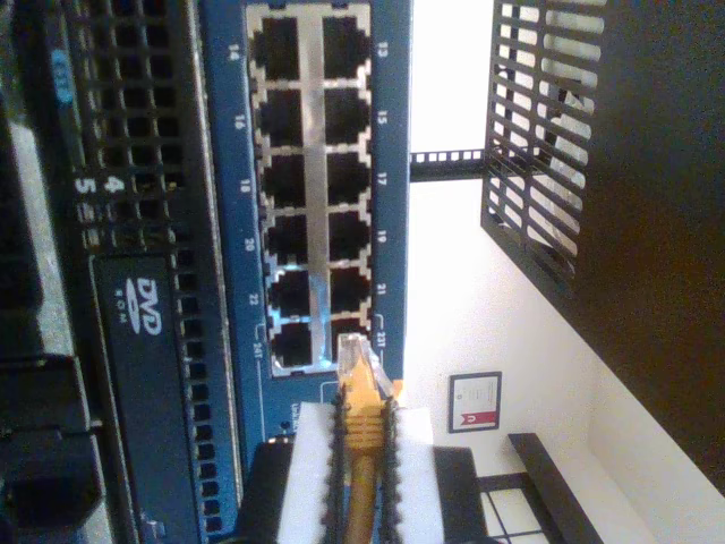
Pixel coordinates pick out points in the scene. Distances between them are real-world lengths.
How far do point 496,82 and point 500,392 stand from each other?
4.607m

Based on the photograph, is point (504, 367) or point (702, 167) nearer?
point (702, 167)

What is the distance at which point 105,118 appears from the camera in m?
0.134

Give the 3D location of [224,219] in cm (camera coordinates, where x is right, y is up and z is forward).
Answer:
(-3.3, 1.1, 15.6)

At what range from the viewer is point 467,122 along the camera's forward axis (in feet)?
9.276

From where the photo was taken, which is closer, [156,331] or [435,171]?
[156,331]

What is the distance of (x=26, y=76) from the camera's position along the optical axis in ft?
0.418

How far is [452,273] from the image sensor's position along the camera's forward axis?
451.7 centimetres

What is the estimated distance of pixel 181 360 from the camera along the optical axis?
15.7 centimetres

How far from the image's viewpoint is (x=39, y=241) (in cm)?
13.9

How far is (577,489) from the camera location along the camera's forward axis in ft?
15.366

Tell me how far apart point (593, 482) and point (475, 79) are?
10.309 ft

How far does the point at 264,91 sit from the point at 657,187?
9.83 inches

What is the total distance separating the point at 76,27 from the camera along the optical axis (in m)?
0.127

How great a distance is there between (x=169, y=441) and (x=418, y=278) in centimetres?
436.4

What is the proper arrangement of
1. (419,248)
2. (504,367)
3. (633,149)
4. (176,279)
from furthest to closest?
(504,367), (419,248), (633,149), (176,279)

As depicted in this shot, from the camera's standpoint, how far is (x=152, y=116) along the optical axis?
13.6cm

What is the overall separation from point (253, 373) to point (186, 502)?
36 millimetres

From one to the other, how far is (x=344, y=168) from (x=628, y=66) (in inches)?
10.04

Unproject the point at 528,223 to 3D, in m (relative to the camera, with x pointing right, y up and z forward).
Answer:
(0.118, 0.034, 0.519)

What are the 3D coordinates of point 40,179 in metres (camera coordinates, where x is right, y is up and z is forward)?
(-0.064, 0.018, 0.135)

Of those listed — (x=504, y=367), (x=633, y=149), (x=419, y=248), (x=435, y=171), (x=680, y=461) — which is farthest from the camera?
(x=504, y=367)

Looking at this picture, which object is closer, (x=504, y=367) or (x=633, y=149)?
(x=633, y=149)
